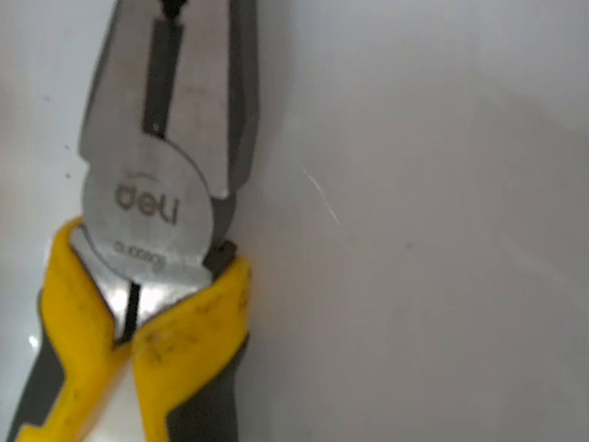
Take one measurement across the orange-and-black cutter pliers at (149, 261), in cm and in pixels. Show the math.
Physical span ≈ 3.0 cm
Edge pixels: (50, 258), (249, 266)
Span in pixels = √((249 − 50)² + (266 − 258)²) = 199 px
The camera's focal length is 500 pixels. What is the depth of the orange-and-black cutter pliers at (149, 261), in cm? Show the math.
Distance = focal length × physical span / span in pixels = 500 × 3.0 / 199 = 7.5 cm
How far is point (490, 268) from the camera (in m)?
0.074
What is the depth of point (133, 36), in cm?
6.6
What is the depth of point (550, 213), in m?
0.070
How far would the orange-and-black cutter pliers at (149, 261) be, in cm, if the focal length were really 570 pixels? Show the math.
Distance = focal length × physical span / span in pixels = 570 × 3.0 / 199 = 8.6 cm
